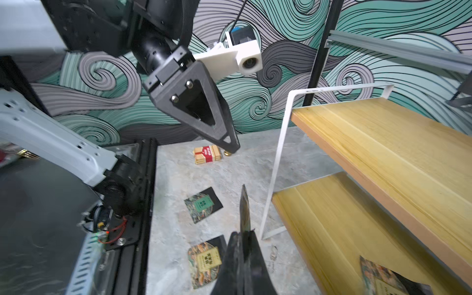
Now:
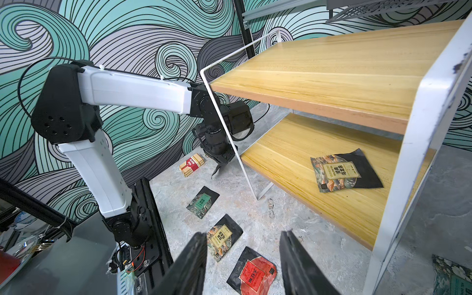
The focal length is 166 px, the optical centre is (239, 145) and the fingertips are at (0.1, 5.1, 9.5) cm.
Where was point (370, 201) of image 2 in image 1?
out of view
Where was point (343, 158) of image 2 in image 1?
[402, 284]
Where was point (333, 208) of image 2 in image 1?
out of view
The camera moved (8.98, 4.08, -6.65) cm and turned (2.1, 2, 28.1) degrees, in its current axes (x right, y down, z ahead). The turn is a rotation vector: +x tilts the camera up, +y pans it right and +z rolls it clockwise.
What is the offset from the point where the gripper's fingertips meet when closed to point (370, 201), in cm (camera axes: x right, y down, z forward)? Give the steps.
In image 1: out of view, so can't triangulate
Estimated depth ≈ 23.0 cm
Right of the camera ≈ 18.1 cm
Down from the camera ≈ 7.2 cm
Offset = (right, down, depth) − fingertips = (18.1, 7.2, 23.0) − (0.1, 5.1, 9.5) = (18.0, 2.1, 13.5) cm
Would the fingertips close on that exact spot? no
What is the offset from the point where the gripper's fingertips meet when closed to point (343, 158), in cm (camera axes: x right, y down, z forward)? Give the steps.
In image 1: (402, 284)
Lens distortion: small
Corrected for the turn = (402, 284) rotated by (-2.1, -2, -28.1) degrees = (441, 197)
Disparity in x = 441 − 343 = 98 px
Pixels from centre = 441 − 239 = 202 px
Depth = (focal length × move right − pixels from centre × move ahead) / disparity = (166 × 8.98 − 202 × (-6.65)) / 98 = (1490.68 − (-1343.3)) / 98 = 2833.98 / 98 = 28.9 cm
Right of the camera ≈ 17.9 cm
Down from the camera ≈ 2.1 cm
Offset = (right, down, depth) − fingertips = (17.9, 2.1, 28.9) − (0.1, 5.1, 9.5) = (17.8, -3.0, 19.4) cm
Would the fingertips close on that exact spot? no
